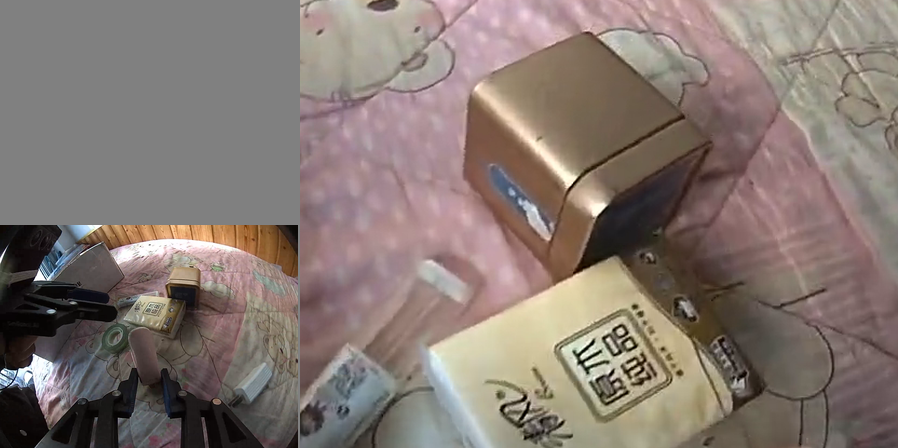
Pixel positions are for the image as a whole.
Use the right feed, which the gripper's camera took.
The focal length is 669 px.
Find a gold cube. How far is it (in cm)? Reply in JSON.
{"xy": [578, 149], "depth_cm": 16.3}
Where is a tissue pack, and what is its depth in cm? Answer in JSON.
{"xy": [589, 397], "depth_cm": 15.8}
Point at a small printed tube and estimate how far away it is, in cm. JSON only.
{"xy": [314, 435], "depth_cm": 16.1}
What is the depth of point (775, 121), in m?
0.24
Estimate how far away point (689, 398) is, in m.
0.16
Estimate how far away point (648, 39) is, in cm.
24.4
